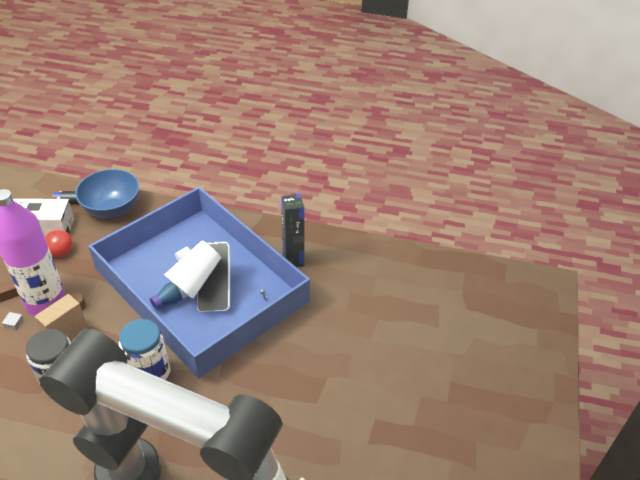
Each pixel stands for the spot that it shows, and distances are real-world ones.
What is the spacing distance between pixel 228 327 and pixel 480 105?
247.4 cm

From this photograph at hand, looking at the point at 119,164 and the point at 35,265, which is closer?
the point at 35,265

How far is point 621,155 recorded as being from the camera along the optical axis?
330.1 centimetres

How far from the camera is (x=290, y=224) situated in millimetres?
1511

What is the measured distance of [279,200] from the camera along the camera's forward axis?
9.970ft

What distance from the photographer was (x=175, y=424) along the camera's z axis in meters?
0.993

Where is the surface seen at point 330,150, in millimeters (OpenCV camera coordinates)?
(49, -421, 3290)

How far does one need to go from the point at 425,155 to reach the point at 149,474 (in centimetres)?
234.4

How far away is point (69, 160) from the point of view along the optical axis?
3.205 m

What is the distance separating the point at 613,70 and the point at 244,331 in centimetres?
273.6

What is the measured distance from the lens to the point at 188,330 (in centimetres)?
148.0

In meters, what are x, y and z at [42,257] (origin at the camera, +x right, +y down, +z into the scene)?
(-0.558, 0.035, 1.408)

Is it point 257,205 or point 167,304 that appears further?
point 257,205

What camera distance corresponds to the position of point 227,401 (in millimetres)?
1365

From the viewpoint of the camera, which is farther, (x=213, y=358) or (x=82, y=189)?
(x=82, y=189)

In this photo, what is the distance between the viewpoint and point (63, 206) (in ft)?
5.422

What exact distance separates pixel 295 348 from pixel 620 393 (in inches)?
57.08

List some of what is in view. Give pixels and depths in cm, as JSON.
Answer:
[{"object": "cup", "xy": [194, 269], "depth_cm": 144.6}, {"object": "block", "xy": [13, 321], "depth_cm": 147.2}]
